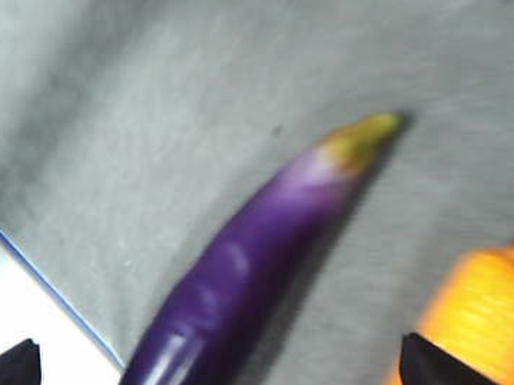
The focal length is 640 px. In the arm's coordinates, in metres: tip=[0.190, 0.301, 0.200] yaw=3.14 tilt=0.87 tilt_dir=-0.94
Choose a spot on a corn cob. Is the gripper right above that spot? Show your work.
Corn cob: pixel (506, 325)
Spot straight below the gripper: (469, 379)
Offset right in the image ≈ 0.024 m
Offset up in the image ≈ 0.017 m
Image right, in the arm's axes = (cos(yaw), sin(yaw)) = (cos(3.14), sin(3.14)) = (-1.000, 0.002)
Image up, in the arm's axes = (-sin(yaw), cos(yaw)) = (-0.002, -1.000)
Move = offset right × image right + offset up × image up = 0.024 × (-1.000, 0.002) + 0.017 × (-0.002, -1.000) = (-0.024, -0.017) m
Target = tip + move = (0.190, 0.301) + (-0.024, -0.017) = (0.166, 0.284) m
Distance to move = √((-0.024)² + (-0.017)²) = 0.029 m
Lined up (within 0.02 m)? 0.029 ≥ 0.02, so no
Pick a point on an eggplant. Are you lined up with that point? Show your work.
Eggplant: pixel (238, 296)
Spot straight below the gripper: (469, 379)
Offset right in the image ≈ -0.085 m
Offset up in the image ≈ 0.034 m
Image right, in the arm's axes = (cos(yaw), sin(yaw)) = (cos(3.14), sin(3.14)) = (-1.000, 0.002)
Image up, in the arm's axes = (-sin(yaw), cos(yaw)) = (-0.002, -1.000)
Move = offset right × image right + offset up × image up = -0.085 × (-1.000, 0.002) + 0.034 × (-0.002, -1.000) = (0.085, -0.034) m
Target = tip + move = (0.190, 0.301) + (0.085, -0.034) = (0.275, 0.267) m
Distance to move = √(0.085² + (-0.034)²) = 0.092 m
Lined up (within 0.02 m)? 0.092 ≥ 0.02, so no
